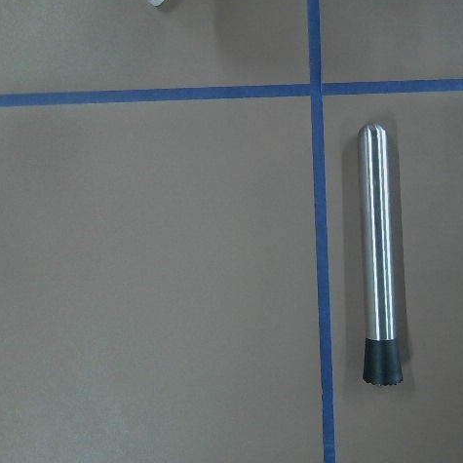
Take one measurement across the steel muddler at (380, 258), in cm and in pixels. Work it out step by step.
Physical size ≈ 20.8 cm
Edges: (378, 124), (382, 385)
Size in pixels = √((382 - 378)² + (385 - 124)²) = 261 px
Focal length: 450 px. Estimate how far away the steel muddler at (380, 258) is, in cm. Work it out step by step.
Distance = focal length · physical size / size in pixels = 450 · 20.8 / 261 = 35.9 cm
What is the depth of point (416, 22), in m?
0.375
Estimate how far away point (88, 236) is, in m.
0.375
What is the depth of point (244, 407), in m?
0.383
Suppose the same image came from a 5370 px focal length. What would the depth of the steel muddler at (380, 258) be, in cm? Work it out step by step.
Distance = focal length · physical size / size in pixels = 5370 · 20.8 / 261 = 428.0 cm
